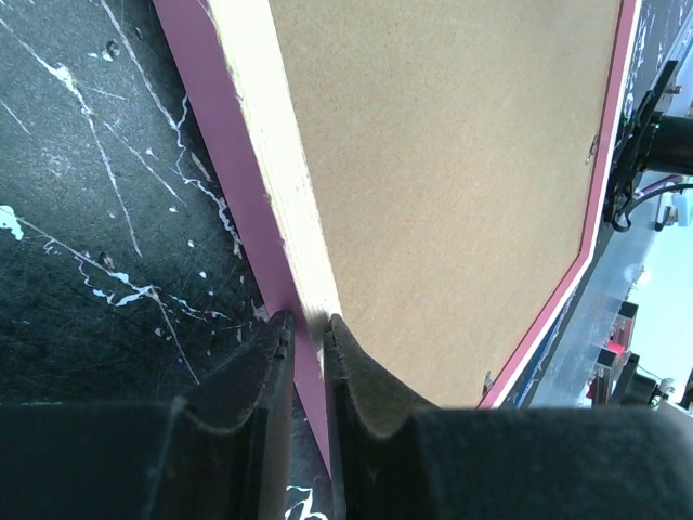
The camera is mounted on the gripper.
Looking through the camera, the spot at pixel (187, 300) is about 12.7 cm away.
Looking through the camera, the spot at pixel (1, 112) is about 8.2 cm away.
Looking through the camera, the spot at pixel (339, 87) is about 13.9 cm away.
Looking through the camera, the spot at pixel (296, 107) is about 12.7 cm away.
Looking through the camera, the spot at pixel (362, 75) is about 14.5 cm away.
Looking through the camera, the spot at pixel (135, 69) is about 9.9 cm away.
